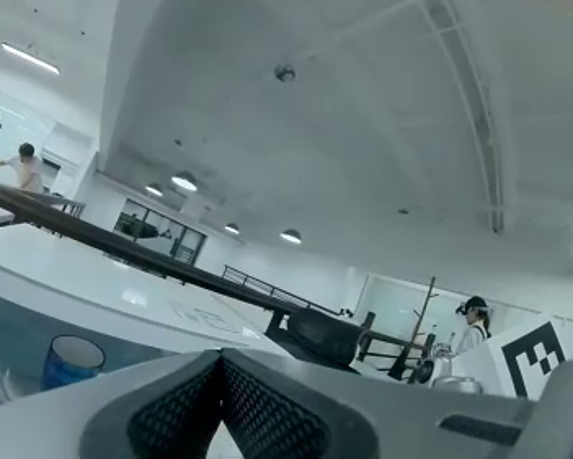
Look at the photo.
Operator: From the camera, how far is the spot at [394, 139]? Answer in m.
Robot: about 3.257 meters
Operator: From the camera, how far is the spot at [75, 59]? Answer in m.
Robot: about 2.534 meters
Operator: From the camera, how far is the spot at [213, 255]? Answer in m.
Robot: about 6.292 meters
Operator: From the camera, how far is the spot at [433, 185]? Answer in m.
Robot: about 3.902 meters
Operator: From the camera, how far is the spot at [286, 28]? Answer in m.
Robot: about 2.096 meters
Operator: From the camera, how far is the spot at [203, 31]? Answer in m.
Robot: about 2.174 meters
